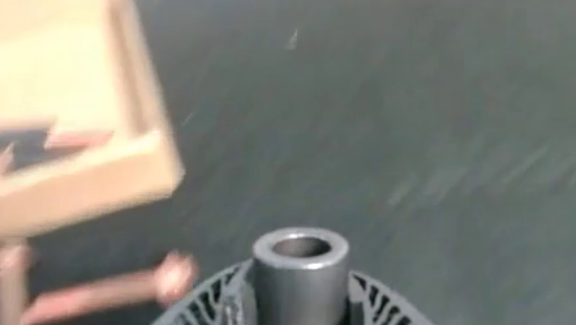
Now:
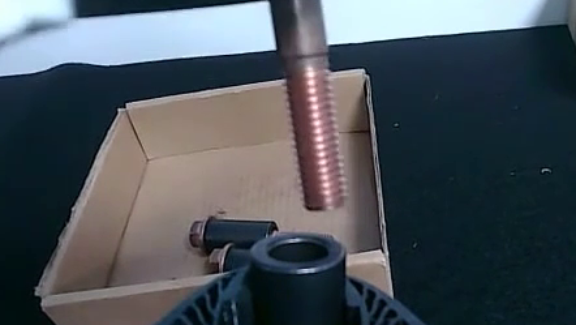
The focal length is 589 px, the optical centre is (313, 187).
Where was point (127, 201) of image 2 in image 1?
out of view
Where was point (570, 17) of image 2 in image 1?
out of view
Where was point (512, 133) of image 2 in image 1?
[263, 12]
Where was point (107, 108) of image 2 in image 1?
out of view
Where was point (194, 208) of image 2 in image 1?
out of view
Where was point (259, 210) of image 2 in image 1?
[35, 111]
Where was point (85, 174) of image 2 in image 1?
out of view
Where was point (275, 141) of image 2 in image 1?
[37, 39]
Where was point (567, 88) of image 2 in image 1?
out of view
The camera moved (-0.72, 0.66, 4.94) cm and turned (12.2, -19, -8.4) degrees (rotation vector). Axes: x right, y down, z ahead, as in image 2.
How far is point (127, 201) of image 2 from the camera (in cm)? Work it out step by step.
Match in image 1: out of view, so can't triangulate
Depth: about 36.1 cm
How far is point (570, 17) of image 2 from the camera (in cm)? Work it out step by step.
Match in image 1: out of view, so can't triangulate
Depth: about 42.6 cm
